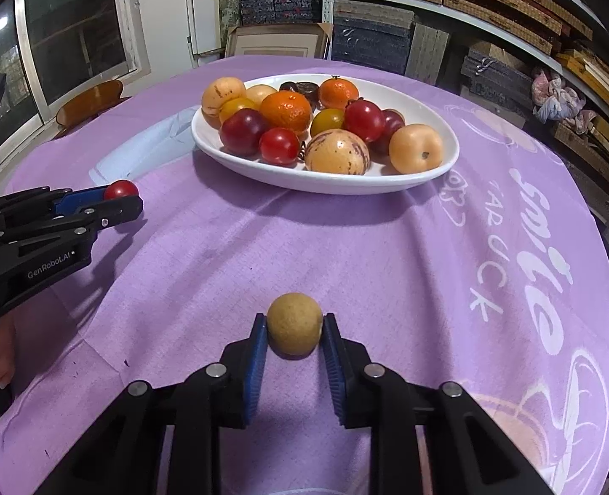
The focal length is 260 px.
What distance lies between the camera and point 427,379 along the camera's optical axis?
0.359ft

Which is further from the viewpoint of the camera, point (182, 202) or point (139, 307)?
point (182, 202)

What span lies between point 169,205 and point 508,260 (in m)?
0.269

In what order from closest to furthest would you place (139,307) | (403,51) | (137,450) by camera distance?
(137,450)
(139,307)
(403,51)

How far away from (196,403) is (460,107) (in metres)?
0.578

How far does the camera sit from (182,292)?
13.7cm

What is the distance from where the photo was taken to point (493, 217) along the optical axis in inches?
7.29

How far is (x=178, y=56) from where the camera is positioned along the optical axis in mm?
1040

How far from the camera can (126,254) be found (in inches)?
6.05

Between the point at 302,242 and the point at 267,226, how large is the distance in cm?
2.7

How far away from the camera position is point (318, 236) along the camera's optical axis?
0.168m

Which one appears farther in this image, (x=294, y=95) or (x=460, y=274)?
(x=294, y=95)

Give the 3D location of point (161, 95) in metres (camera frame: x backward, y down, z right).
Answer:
(-0.393, -0.307, -0.280)

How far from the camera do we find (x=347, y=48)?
1.035m

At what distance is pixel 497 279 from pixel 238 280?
0.578 feet

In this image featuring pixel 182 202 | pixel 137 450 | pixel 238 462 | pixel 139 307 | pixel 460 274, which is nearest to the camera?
pixel 137 450

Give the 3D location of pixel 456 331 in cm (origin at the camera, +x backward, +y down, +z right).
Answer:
(-11.7, 4.4, 8.3)

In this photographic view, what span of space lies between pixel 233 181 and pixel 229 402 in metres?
0.172

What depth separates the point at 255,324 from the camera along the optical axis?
0.111m

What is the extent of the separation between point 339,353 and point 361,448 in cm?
5.6

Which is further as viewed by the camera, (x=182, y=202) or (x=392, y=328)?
(x=182, y=202)

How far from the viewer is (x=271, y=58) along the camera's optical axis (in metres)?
0.547

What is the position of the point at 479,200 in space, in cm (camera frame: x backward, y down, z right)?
(-19.6, -4.4, 16.1)
